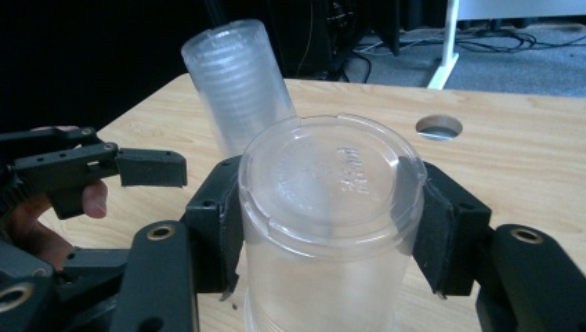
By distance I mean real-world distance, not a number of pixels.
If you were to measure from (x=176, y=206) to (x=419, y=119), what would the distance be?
0.309 metres

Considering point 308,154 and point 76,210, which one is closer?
point 308,154

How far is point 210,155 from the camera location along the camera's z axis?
413 mm

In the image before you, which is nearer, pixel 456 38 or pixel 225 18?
pixel 225 18

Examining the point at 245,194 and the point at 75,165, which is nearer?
the point at 245,194

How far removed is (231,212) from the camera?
79 mm

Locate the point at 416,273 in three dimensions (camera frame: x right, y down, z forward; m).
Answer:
(0.096, 0.082, 0.231)

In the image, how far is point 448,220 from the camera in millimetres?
74

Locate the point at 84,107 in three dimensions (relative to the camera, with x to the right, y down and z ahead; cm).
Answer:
(-68.2, -19.6, 98.1)

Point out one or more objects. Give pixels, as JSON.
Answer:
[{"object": "single clear cup", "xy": [332, 222]}]

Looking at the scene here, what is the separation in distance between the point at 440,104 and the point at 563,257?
0.359m

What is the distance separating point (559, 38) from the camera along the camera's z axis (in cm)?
150.9

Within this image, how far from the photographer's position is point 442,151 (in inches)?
12.55

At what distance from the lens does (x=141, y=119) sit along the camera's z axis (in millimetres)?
547

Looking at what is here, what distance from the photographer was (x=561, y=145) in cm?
28.7

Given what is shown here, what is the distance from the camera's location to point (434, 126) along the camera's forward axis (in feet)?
1.214

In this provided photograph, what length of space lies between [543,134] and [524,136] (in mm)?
17

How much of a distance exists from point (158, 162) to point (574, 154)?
0.358 m
